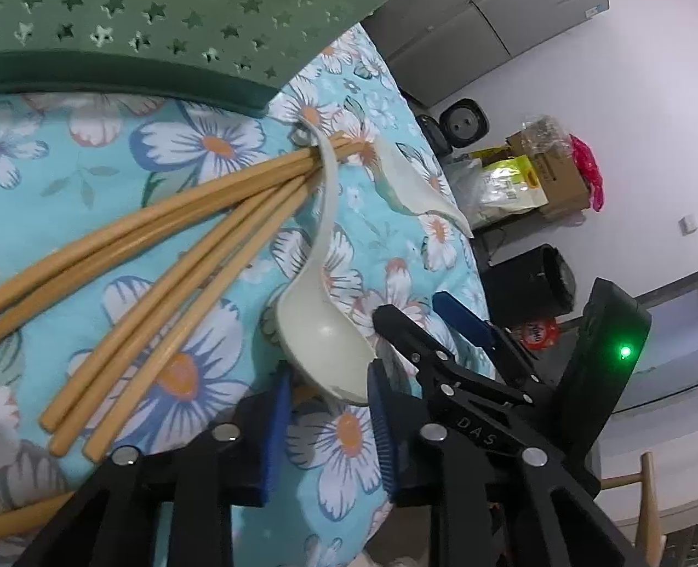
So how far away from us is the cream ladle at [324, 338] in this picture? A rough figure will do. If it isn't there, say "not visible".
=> around 14 cm
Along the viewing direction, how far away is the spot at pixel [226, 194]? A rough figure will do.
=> around 13 cm
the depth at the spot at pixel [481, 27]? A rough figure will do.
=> around 136 cm
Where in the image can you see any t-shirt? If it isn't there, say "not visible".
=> not visible
